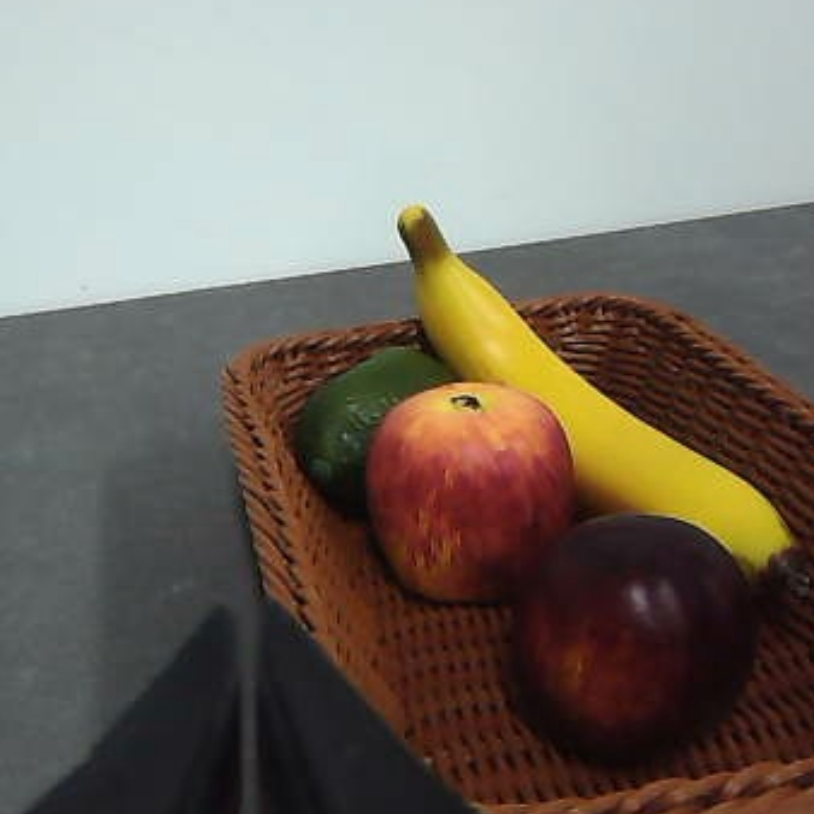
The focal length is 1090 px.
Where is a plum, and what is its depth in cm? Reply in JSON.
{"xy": [634, 634], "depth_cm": 27.9}
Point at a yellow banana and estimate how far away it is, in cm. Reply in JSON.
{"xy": [581, 410], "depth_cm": 40.1}
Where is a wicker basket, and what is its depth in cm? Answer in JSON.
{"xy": [810, 771], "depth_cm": 22.4}
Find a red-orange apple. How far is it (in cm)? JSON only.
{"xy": [470, 485], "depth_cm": 34.4}
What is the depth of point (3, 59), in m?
0.678
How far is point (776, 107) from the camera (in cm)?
76.0
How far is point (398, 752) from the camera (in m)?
0.089
